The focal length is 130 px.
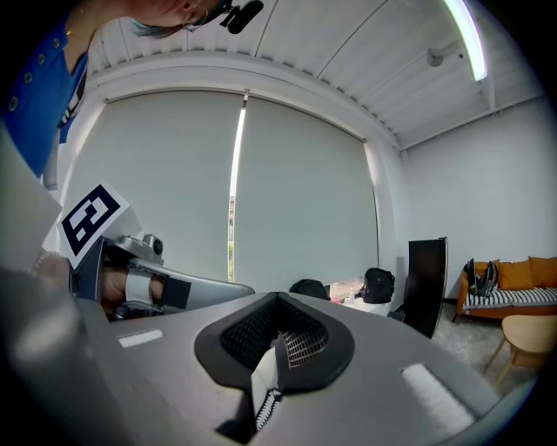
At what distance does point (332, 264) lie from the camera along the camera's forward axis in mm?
1170

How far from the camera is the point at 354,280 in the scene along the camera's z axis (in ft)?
4.359

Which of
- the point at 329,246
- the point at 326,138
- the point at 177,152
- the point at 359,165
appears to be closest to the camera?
the point at 177,152

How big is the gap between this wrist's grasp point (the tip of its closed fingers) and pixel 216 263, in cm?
84.2

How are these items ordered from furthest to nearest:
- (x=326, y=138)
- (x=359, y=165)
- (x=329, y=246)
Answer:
(x=359, y=165) → (x=326, y=138) → (x=329, y=246)

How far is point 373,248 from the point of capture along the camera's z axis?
4.793ft

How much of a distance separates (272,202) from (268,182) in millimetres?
166

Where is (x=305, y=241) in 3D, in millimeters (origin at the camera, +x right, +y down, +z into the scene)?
(223, 126, 1079)

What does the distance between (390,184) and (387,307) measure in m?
1.567

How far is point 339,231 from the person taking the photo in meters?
1.239

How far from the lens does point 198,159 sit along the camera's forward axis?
2.696ft

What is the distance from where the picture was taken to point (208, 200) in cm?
83.2

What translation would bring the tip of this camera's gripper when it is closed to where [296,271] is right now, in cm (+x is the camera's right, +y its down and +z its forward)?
(14.5, 30.6, 91.7)

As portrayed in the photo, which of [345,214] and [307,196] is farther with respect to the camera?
[345,214]

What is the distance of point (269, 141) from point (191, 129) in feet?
2.175

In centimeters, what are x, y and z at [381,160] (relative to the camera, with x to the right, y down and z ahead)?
(142.6, -91.9, 145.1)

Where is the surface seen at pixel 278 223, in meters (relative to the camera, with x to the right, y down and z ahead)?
(-0.001, -0.024, 1.005)

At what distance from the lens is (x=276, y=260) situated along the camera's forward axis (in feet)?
3.186

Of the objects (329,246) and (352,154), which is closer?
(329,246)

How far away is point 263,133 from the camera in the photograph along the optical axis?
1.029 meters

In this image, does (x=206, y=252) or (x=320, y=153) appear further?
(x=320, y=153)

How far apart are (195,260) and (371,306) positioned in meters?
1.672

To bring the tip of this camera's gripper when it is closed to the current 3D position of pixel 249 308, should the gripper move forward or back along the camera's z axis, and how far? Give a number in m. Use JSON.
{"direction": "back", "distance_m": 0.024}

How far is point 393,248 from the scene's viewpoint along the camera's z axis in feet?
4.318

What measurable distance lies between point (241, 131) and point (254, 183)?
506 millimetres

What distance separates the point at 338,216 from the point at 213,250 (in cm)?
115.1

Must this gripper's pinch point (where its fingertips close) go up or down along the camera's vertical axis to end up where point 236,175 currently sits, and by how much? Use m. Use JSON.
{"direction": "up", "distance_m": 0.432}
